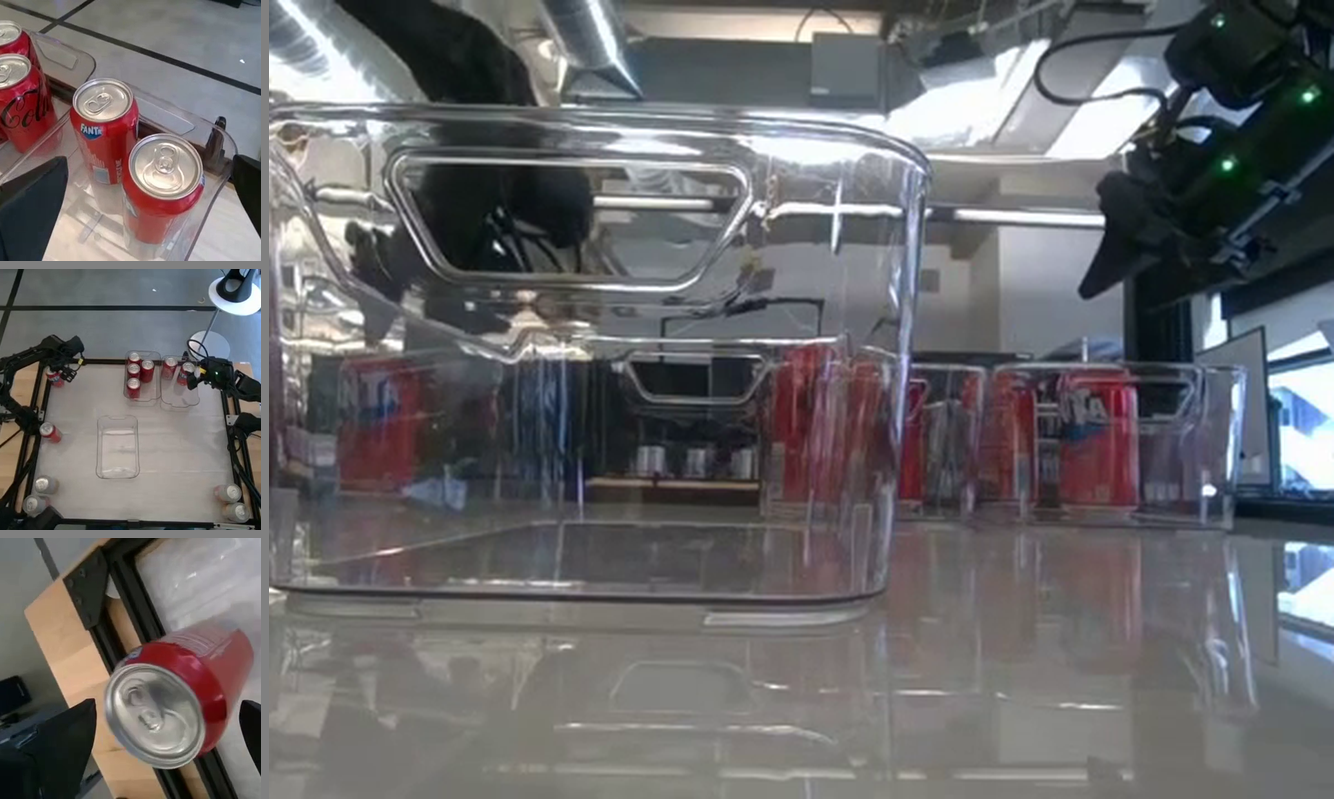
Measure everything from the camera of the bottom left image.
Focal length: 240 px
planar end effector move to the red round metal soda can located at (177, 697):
right by 0.3 inches / up by 0.4 inches
